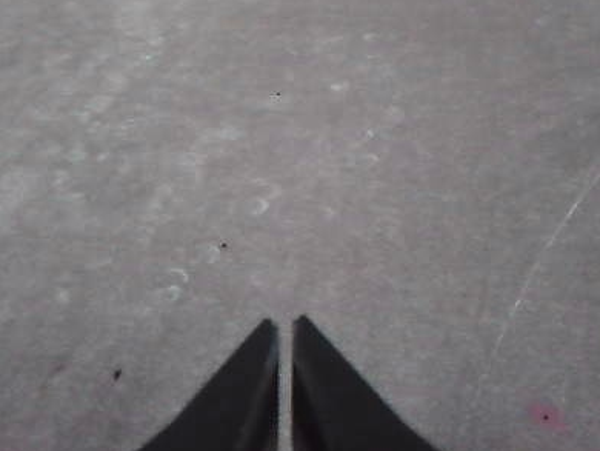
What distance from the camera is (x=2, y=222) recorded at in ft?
1.173

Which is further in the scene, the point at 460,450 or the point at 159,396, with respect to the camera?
the point at 159,396

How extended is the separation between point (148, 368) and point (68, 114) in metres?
0.237

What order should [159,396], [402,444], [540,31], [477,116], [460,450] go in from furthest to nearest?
1. [540,31]
2. [477,116]
3. [159,396]
4. [460,450]
5. [402,444]

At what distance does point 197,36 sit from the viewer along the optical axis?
1.804 ft

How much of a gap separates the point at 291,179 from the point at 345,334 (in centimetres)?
11.8

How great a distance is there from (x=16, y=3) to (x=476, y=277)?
0.523 m

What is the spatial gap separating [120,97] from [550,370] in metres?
0.328

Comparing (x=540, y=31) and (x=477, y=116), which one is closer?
(x=477, y=116)

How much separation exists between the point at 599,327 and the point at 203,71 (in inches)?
12.65

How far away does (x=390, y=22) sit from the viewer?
552mm

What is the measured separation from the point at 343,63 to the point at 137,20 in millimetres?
202

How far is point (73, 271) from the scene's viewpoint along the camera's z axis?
1.064ft

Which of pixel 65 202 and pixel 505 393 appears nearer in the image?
pixel 505 393

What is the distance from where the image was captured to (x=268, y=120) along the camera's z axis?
434 mm

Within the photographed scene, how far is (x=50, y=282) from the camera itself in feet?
1.047

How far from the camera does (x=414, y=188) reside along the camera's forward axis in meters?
0.367

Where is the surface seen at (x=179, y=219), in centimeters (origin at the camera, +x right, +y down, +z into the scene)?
(-6.2, -0.3, 35.4)

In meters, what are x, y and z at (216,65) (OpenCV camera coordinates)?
(-0.062, -0.118, 0.504)

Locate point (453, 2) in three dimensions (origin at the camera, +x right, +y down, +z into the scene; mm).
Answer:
(129, -189, 579)

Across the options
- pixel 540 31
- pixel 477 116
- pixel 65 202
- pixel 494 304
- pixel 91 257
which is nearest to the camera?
pixel 494 304

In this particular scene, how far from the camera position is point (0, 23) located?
0.592 meters

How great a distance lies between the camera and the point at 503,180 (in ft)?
1.208
